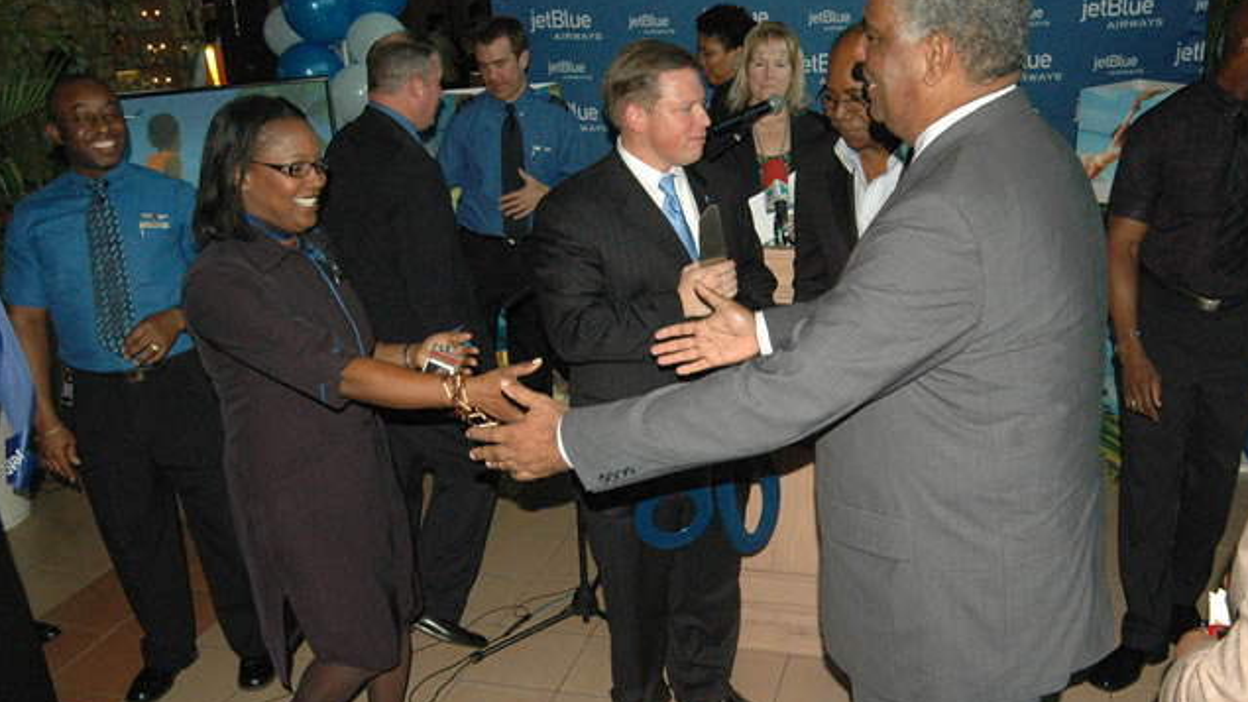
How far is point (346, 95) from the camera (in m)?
5.723
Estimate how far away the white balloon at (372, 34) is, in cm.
584.0
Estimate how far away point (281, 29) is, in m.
6.453
